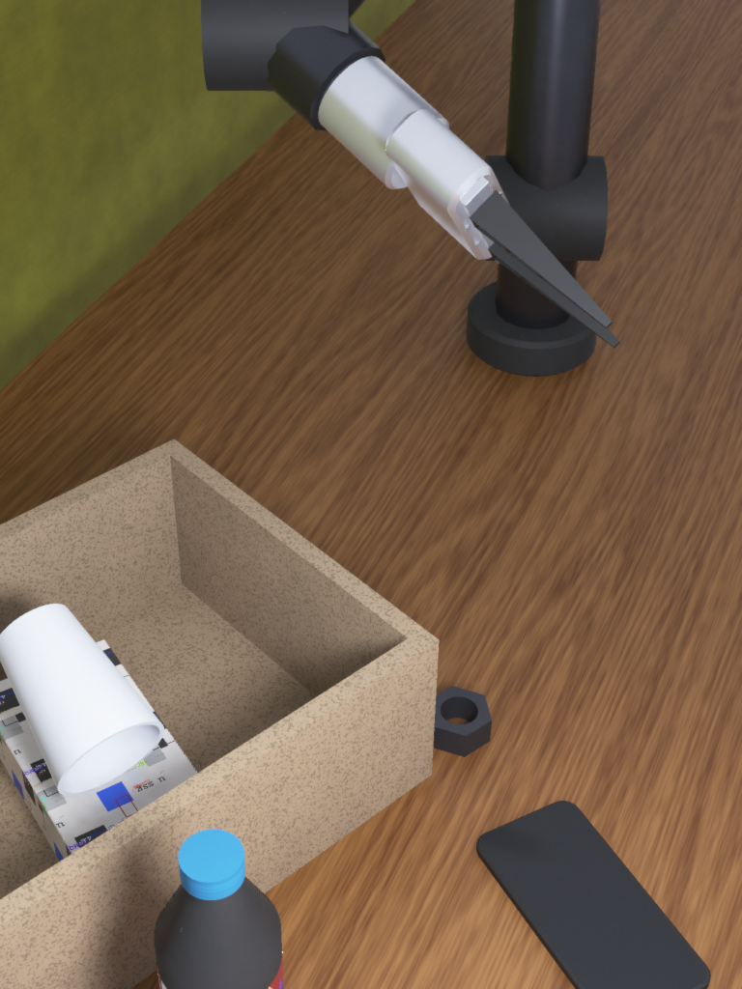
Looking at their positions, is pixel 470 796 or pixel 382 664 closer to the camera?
pixel 382 664

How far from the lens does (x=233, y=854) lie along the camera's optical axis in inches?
28.00

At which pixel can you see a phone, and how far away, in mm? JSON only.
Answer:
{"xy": [587, 904], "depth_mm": 911}

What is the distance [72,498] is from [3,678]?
0.135 m

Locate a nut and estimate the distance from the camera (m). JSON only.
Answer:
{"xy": [464, 709], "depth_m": 1.028}

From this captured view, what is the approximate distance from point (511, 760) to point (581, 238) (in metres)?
0.466

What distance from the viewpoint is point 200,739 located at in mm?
1013

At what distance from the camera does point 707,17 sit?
1947 millimetres

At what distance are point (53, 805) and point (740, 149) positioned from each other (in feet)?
3.608

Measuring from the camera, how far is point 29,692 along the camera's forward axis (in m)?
0.902

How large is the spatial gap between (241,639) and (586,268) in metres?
0.583

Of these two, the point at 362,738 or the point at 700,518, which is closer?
the point at 362,738

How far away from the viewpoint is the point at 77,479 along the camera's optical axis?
1.224 metres

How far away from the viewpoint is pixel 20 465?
4.059ft

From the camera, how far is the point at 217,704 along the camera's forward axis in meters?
1.037

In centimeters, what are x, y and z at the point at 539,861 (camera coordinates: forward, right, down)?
(93.5, 10.1, 21.9)

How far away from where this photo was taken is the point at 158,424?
50.42 inches

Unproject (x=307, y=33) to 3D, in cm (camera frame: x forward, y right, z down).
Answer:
(100.1, -4.0, -29.5)

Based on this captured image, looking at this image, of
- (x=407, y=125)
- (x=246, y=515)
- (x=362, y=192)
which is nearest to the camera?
(x=407, y=125)
